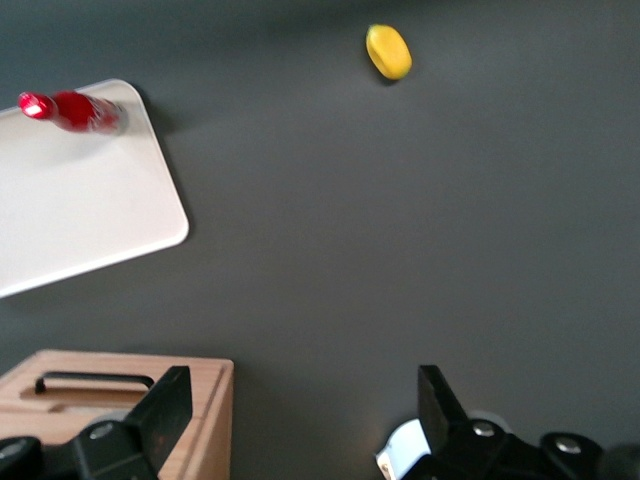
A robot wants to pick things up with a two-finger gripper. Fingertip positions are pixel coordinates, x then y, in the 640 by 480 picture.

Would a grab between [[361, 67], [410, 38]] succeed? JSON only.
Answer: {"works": true}

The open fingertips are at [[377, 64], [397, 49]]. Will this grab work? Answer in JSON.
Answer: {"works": false, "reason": "too_narrow"}

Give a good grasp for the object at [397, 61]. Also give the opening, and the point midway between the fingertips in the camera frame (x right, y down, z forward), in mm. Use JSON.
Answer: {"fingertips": [[364, 73], [407, 34]], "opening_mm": 88, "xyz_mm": [95, -288, 591]}

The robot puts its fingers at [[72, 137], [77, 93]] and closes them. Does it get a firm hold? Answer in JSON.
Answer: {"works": false, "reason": "slips"}

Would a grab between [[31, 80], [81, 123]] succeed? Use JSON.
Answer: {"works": true}

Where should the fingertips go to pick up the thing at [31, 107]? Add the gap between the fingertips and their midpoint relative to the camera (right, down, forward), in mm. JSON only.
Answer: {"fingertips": [[57, 132], [58, 88]], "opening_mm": 48, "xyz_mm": [-301, -147, 430]}

